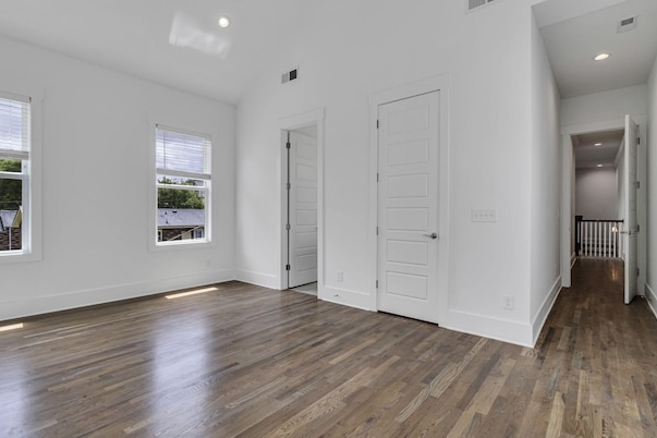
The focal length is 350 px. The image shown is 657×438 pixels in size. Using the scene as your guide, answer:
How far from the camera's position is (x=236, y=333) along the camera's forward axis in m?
3.40

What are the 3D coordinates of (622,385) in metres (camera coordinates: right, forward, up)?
(2.00, 2.34, -1.13)

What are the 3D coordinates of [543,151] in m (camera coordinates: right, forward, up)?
(2.31, 3.75, 0.72)

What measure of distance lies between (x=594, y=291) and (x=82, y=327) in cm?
671

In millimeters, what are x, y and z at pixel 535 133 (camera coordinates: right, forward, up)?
(1926, 3242, 794)

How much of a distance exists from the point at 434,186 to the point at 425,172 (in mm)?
183

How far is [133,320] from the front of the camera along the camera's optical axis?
3831 millimetres

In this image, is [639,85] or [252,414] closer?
[252,414]

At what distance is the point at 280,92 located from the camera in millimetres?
5292

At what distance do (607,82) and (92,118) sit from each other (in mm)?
6964

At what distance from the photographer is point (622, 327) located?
3547mm

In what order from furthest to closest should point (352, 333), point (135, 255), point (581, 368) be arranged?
point (135, 255) > point (352, 333) > point (581, 368)

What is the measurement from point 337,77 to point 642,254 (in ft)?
16.2

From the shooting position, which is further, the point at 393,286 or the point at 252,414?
the point at 393,286

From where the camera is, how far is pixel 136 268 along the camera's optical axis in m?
4.91

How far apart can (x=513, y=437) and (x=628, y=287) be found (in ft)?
12.3

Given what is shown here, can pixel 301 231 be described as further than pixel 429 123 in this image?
Yes

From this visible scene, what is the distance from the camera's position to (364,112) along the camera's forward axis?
424cm

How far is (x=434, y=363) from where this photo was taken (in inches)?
106

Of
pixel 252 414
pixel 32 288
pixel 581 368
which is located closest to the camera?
pixel 252 414

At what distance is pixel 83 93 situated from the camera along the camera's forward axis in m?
4.43

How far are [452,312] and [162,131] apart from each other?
464cm

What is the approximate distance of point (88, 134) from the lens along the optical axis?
14.7 feet
